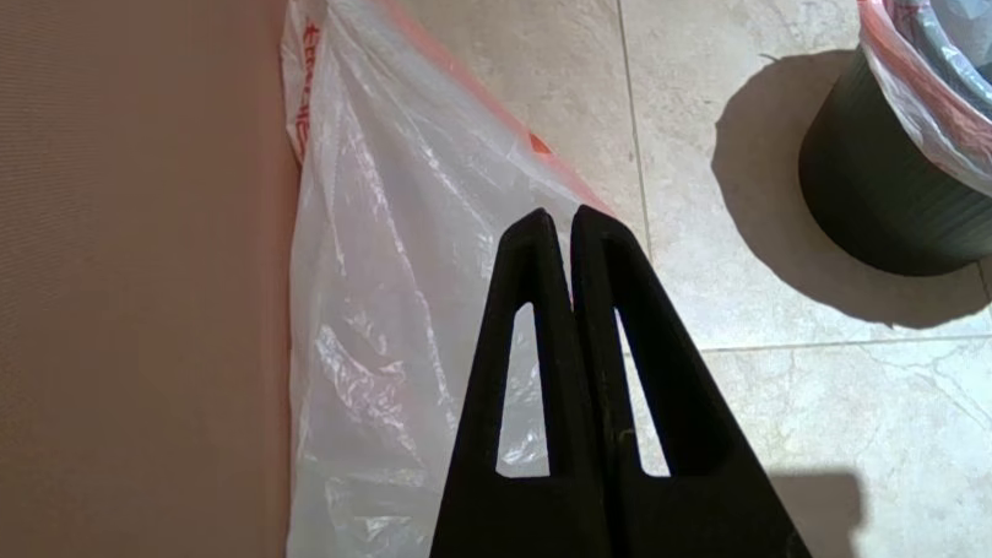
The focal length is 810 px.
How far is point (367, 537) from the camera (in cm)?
49.2
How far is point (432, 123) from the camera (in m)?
0.561
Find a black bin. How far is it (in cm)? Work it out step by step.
Location: (884, 199)
Endpoints: (814, 119), (980, 260)
Span in pixels = √((980 - 814)² + (260 - 119)²) = 218 px
Real span ≈ 17.9 cm
Depth = focal length · real span / span in pixels = 810 · 17.9 / 218 = 66.5 cm
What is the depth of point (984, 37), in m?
0.572
